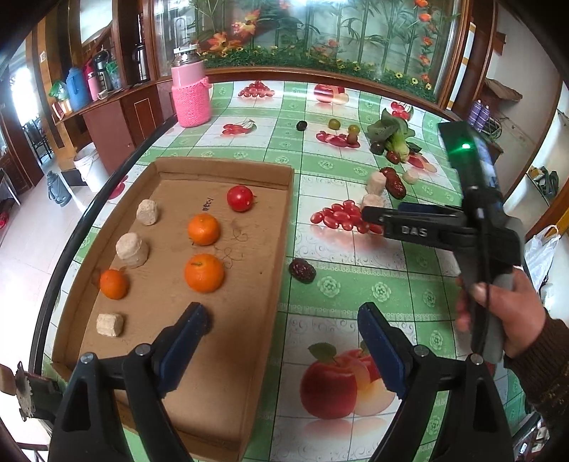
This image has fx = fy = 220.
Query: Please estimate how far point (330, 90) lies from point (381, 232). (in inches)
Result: 16.3
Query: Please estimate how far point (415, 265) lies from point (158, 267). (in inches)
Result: 11.4
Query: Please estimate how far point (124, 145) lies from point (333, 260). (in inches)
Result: 61.2
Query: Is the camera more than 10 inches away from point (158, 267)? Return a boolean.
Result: False
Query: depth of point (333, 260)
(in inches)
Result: 8.8
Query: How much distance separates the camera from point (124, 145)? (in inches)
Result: 42.5
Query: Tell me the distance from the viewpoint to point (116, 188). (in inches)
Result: 10.7
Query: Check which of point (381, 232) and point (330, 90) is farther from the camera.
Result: point (330, 90)
